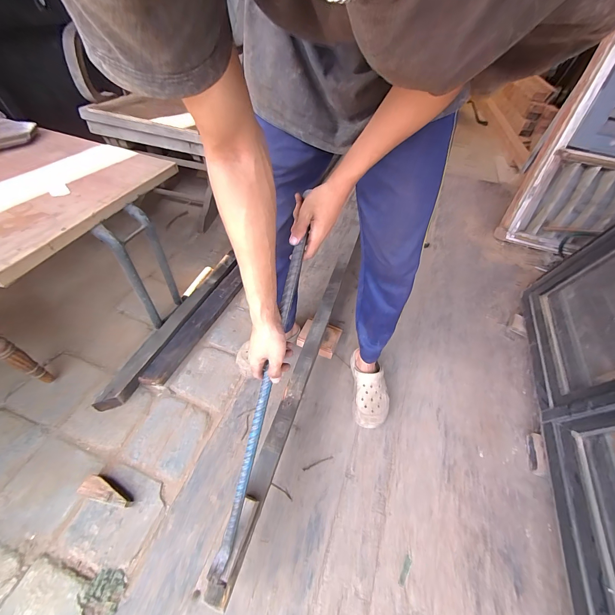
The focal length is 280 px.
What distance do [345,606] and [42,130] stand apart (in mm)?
1638

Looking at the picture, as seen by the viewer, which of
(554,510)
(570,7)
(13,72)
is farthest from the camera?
(13,72)

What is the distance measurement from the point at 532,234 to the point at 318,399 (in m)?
1.48

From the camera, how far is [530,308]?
1.15 meters

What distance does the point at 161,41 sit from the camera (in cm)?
20.3

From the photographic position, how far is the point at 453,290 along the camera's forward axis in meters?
1.31

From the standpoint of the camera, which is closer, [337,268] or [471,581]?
[471,581]

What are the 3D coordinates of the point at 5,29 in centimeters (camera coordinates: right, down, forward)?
(-119.6, -110.1, 111.7)

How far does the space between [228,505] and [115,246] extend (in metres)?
0.74

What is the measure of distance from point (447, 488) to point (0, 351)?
1.24m

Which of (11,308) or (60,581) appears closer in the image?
(60,581)

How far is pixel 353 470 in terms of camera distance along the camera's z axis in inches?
31.97

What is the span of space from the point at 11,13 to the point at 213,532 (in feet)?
6.70

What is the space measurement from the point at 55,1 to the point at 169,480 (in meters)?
1.97

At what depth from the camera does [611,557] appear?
0.63m

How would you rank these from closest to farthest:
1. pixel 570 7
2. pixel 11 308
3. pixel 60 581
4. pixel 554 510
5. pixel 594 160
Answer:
pixel 570 7
pixel 60 581
pixel 554 510
pixel 11 308
pixel 594 160

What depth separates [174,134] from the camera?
115.2 cm

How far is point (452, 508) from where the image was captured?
76.9cm

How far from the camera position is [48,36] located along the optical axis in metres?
1.23

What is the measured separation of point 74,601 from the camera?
0.60 metres

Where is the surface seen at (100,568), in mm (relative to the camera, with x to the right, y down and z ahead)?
(-468, 592, 639)

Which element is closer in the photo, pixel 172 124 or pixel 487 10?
pixel 487 10

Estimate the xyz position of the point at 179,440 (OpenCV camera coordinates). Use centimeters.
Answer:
(-37.3, 38.8, 82.5)
